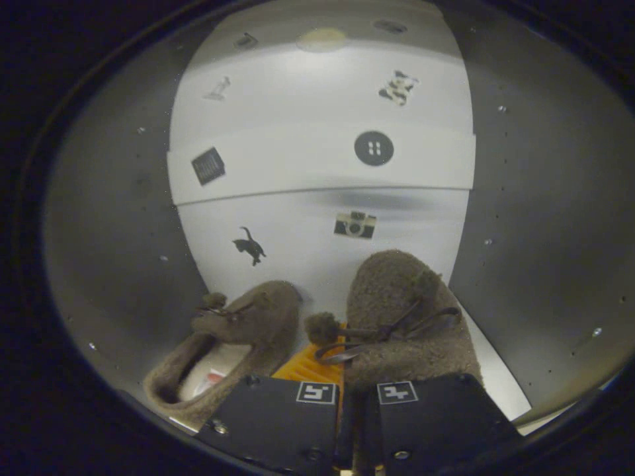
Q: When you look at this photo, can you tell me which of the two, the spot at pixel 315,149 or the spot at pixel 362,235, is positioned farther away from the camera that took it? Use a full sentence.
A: Between the spot at pixel 315,149 and the spot at pixel 362,235, the object deeper in the scene is the spot at pixel 362,235.
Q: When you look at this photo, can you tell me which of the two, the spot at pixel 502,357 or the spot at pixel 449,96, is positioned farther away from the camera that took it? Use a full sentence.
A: Between the spot at pixel 502,357 and the spot at pixel 449,96, the object deeper in the scene is the spot at pixel 449,96.
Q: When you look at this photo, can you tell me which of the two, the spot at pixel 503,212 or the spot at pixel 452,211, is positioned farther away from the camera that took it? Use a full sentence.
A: Between the spot at pixel 503,212 and the spot at pixel 452,211, the object deeper in the scene is the spot at pixel 452,211.
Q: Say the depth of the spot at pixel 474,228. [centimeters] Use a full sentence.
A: The distance between the camera and the spot at pixel 474,228 comes out to 19.6cm.
